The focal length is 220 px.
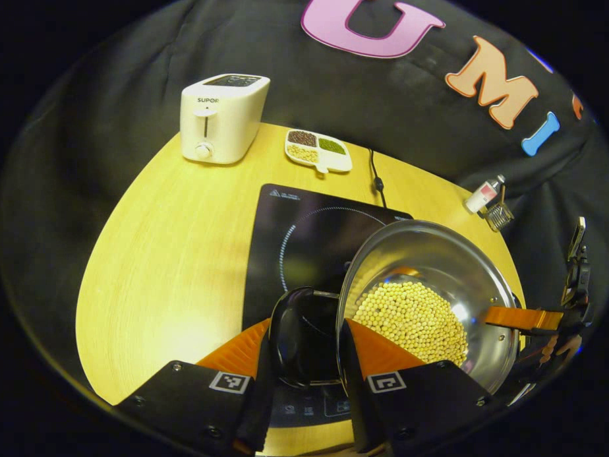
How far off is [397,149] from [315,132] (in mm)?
247

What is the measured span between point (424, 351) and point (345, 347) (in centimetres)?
14.4

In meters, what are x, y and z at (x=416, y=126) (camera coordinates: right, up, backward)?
(0.311, 0.323, -0.463)

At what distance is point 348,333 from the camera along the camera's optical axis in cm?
11.4

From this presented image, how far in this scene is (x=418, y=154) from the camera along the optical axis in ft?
1.791

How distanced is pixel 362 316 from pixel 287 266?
98 millimetres

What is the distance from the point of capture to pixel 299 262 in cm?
22.3

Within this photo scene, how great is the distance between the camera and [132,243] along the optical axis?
0.207 meters

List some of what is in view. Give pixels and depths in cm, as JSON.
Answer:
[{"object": "pot", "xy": [434, 266], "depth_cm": 22.7}, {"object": "induction cooktop", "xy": [309, 213], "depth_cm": 26.7}]

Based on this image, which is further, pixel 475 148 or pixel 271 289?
pixel 475 148

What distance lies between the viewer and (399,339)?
175 mm

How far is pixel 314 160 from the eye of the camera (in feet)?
1.359

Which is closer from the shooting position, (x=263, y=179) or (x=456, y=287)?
(x=456, y=287)

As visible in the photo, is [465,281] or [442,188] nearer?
[465,281]

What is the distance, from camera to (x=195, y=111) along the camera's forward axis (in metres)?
0.244

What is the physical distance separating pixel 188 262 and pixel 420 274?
0.288 meters

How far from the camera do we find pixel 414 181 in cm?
52.8

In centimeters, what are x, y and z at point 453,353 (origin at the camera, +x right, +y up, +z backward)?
(17.7, -16.9, -16.1)
